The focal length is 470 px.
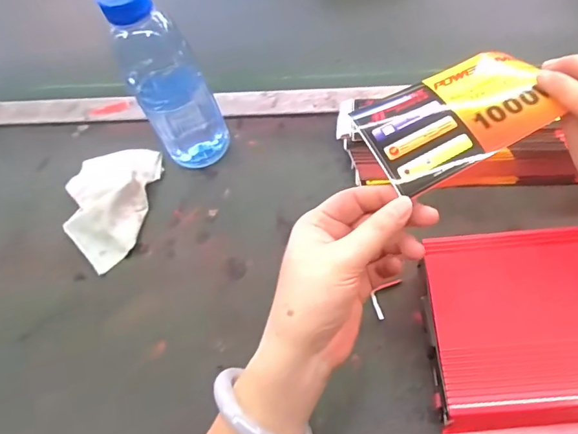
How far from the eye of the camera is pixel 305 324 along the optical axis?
0.279 meters

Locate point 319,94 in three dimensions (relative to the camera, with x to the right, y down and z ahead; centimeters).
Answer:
(3.9, -15.3, 58.1)

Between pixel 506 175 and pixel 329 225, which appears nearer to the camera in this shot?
pixel 329 225

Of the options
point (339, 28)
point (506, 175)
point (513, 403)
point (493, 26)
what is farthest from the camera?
point (339, 28)

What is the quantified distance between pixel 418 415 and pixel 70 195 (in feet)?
1.423

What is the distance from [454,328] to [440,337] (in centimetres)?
1.3

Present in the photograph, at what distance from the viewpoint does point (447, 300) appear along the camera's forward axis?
367 millimetres

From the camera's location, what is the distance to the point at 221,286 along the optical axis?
48.5 centimetres

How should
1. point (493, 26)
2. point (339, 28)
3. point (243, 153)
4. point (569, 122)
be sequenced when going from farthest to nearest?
1. point (339, 28)
2. point (493, 26)
3. point (243, 153)
4. point (569, 122)

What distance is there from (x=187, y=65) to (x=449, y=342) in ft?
1.160

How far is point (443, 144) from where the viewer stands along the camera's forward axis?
0.981 ft

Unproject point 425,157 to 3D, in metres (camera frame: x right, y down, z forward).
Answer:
(0.090, -0.039, 0.298)

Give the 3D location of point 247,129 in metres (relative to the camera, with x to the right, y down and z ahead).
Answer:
(-0.049, -0.108, 0.584)

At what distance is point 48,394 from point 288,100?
0.391m

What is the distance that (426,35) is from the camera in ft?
2.552

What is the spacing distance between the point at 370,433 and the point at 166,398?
18.3 centimetres

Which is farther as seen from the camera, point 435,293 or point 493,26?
point 493,26

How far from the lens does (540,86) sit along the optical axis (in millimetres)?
292

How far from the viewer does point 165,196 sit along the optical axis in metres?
0.554

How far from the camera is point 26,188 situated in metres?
0.594

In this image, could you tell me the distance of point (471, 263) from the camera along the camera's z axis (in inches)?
14.88

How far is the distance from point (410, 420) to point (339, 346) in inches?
5.81

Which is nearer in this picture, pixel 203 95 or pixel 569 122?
pixel 569 122
